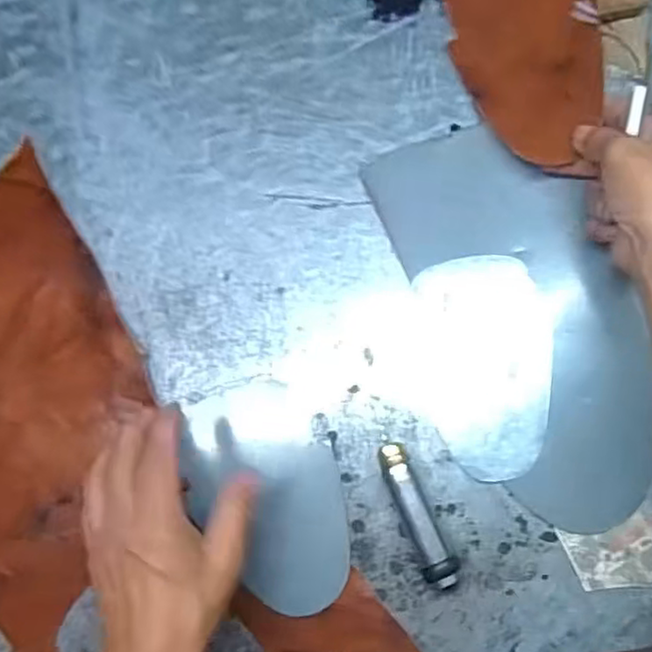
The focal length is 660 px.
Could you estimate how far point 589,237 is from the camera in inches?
18.43

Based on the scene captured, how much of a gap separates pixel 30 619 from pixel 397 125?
1.419 ft

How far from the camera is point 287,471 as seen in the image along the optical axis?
0.482 metres

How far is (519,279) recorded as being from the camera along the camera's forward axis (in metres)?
0.482

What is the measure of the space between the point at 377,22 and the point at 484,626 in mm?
444

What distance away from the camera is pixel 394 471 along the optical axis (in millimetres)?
449

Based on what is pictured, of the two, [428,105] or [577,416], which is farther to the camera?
[428,105]

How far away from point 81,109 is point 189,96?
71mm

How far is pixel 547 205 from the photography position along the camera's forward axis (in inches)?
19.08

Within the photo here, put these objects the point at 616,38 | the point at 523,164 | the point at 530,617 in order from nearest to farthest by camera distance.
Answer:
the point at 530,617 < the point at 523,164 < the point at 616,38

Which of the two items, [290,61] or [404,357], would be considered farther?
[290,61]

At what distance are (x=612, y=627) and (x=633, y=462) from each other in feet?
0.406

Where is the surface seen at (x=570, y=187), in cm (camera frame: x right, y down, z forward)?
(17.9, -9.9, 48.1)

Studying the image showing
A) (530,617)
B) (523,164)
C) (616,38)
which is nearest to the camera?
(530,617)

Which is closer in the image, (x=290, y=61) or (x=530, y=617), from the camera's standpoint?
(x=530, y=617)

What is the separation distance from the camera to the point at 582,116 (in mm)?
475

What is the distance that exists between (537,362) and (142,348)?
27.7cm

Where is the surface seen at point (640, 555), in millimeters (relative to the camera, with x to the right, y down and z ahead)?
(225, 163, 420)

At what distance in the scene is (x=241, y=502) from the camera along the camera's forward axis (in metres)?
0.417

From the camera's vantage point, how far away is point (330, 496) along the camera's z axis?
472mm

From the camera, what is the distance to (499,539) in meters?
0.446

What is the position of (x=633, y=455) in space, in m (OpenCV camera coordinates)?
(0.228, 0.093, 0.449)

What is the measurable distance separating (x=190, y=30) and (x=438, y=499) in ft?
1.217
